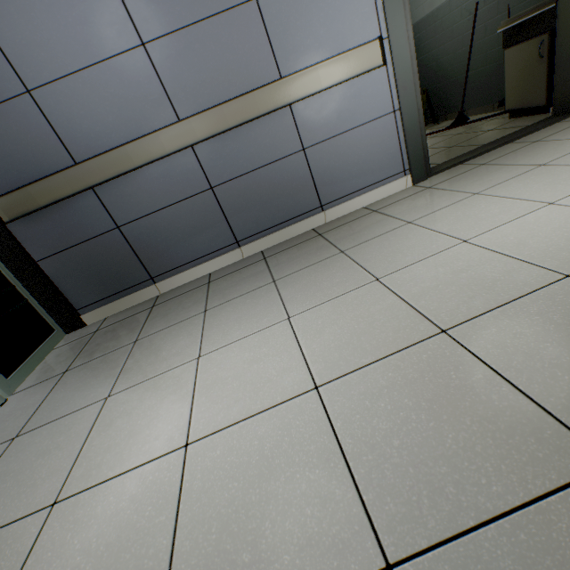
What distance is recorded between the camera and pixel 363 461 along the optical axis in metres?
0.75

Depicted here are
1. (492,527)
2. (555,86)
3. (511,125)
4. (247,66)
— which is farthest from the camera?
(511,125)

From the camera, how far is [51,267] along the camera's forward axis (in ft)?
7.61

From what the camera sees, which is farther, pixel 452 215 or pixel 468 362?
pixel 452 215

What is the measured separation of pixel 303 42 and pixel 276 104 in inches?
17.9

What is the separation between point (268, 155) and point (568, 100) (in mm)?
2866

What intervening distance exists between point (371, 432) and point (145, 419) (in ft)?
3.05

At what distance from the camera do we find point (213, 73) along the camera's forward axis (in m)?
2.02

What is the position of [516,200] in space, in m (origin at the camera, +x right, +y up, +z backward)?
(1.35, 0.49, -1.66)

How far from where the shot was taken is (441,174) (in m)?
2.59

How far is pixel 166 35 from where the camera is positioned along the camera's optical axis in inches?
74.7

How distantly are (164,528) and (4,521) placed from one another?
0.71 m

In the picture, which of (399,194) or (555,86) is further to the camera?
(555,86)

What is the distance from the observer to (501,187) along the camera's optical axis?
1886 mm

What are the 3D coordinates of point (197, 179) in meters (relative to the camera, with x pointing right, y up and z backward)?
(-0.70, 0.84, -2.27)

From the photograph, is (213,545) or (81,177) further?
(81,177)

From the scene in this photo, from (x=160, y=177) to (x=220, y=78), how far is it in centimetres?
84

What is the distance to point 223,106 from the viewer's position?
2.06 metres

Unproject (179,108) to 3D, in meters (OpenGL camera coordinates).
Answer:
(-0.77, 1.28, -2.07)

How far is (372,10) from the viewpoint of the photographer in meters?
2.06

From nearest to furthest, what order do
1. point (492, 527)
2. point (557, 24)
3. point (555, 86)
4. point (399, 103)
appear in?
point (492, 527)
point (399, 103)
point (557, 24)
point (555, 86)

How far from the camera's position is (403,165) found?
254cm

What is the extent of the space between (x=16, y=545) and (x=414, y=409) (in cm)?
132
